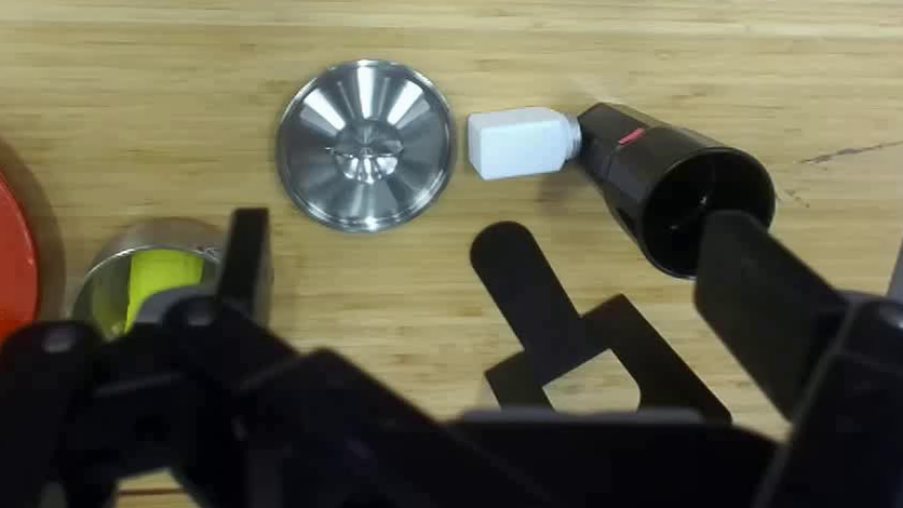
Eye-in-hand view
teleop here, will the white bottle fit between the pads at 3 cm open? Return a boolean. Answer: False
I'm curious how wide the steel lid is. Report lengths in cm. Answer: Maybe 12 cm.
Which is farther from the spot the photo was taken from, the black cup or the steel lid? Answer: The steel lid.
Next: overall length of the white bottle. Report lengths in cm. Answer: Roughly 7 cm.
